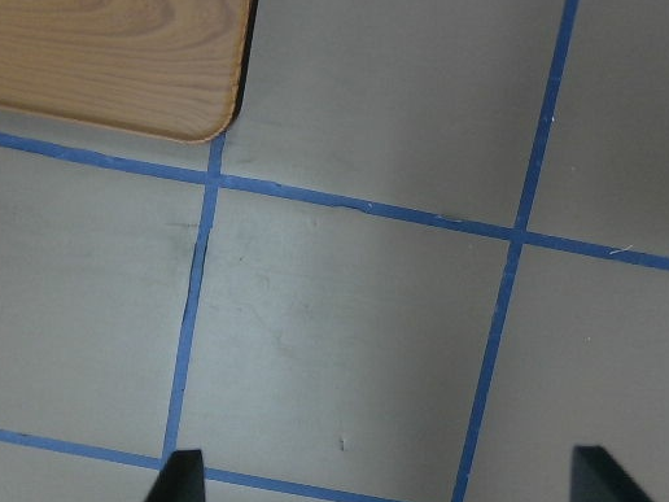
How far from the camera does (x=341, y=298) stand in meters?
0.48

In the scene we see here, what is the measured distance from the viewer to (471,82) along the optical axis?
45.1 centimetres

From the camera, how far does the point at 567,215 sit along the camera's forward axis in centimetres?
46.5

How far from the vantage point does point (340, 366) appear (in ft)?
1.59

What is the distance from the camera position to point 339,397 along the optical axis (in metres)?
0.49

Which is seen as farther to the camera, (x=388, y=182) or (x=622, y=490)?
(x=388, y=182)

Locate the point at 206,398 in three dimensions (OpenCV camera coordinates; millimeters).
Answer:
(-104, 120, 489)

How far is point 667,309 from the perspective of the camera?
475mm

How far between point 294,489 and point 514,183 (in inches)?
12.04

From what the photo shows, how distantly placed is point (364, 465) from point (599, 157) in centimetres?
30.8

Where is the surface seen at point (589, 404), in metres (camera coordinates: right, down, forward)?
(0.207, 0.124, 0.488)

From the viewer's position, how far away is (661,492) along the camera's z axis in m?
0.50

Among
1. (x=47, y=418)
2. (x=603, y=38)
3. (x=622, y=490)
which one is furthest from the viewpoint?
(x=47, y=418)

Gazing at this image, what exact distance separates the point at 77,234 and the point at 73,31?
152mm

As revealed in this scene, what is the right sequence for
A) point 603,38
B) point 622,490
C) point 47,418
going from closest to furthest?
point 622,490 → point 603,38 → point 47,418

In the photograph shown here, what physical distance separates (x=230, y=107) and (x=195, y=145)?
0.04 metres

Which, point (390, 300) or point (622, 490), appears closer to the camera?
point (622, 490)

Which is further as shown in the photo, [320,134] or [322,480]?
[322,480]

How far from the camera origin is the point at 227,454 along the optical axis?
496mm

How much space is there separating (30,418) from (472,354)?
364 millimetres

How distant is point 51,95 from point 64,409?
250 millimetres

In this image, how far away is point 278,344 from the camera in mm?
482

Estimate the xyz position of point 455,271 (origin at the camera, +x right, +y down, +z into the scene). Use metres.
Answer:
(0.096, 0.016, 0.472)
